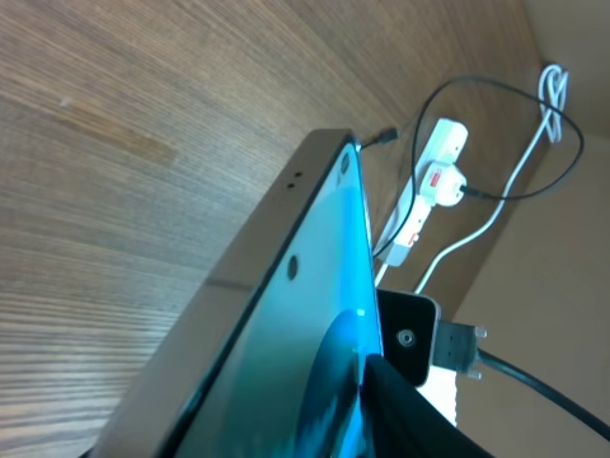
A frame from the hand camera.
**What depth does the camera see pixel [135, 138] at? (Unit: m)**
I'd say 0.288 meters.

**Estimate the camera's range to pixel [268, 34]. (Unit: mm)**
326 millimeters or so.

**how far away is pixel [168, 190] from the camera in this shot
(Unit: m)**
The depth is 0.321 meters.

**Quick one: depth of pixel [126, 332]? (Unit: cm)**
Somewhere near 34.9 centimeters.

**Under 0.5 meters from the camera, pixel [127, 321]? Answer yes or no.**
yes

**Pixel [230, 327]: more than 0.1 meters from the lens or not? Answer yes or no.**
no

